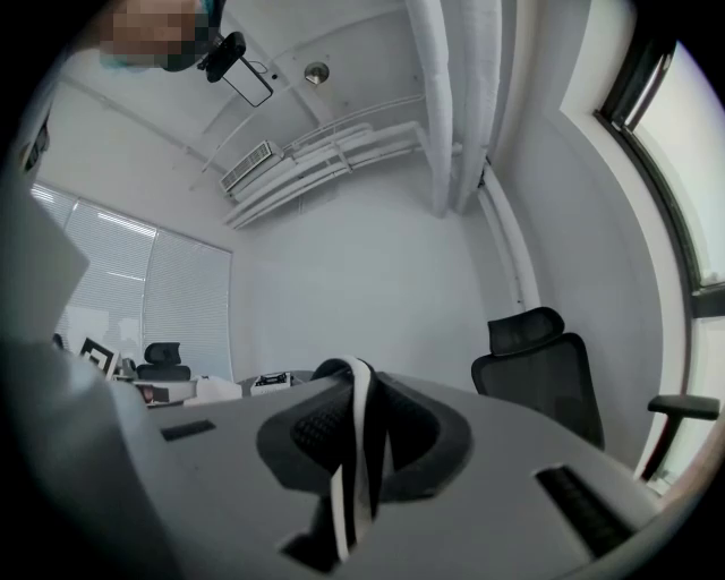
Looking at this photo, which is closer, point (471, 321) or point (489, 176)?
point (489, 176)

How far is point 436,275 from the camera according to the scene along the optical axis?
1469 mm

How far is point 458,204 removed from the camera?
54.43 inches

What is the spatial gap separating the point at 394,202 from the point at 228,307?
2551 mm

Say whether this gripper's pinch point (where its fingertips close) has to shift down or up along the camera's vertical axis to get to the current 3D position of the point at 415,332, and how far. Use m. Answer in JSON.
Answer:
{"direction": "down", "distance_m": 0.340}

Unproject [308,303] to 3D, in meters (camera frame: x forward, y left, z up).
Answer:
(1.881, 0.672, -0.169)

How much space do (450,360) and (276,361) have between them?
197.4cm

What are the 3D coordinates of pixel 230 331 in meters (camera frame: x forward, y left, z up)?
(1.927, 1.872, -0.589)

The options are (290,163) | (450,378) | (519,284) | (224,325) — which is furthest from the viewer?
(224,325)

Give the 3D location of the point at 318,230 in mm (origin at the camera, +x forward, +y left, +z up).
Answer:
(2010, 604, 717)

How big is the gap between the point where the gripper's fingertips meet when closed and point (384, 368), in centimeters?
155.7

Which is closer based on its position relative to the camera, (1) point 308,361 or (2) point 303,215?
(1) point 308,361

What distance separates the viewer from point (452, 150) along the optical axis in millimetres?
1042

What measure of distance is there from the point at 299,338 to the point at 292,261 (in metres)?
0.97

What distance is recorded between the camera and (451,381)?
1.28m

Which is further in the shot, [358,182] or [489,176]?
[358,182]

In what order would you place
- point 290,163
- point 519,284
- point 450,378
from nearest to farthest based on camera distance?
1. point 519,284
2. point 450,378
3. point 290,163

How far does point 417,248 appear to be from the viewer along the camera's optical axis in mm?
1566

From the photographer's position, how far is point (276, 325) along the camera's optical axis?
199.8cm

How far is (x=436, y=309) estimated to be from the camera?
1.42 m

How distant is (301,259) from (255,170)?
124.3 centimetres

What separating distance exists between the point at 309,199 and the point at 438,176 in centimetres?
180.4

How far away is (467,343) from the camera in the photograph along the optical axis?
1.29 meters

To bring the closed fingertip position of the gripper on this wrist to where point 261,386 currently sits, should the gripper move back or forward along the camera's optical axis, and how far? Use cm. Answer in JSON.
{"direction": "forward", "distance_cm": 81.0}

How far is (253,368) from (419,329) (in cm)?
232.7

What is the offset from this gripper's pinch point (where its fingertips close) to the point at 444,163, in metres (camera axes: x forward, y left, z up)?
(0.795, -0.503, 0.857)

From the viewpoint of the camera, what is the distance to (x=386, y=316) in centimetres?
156.4
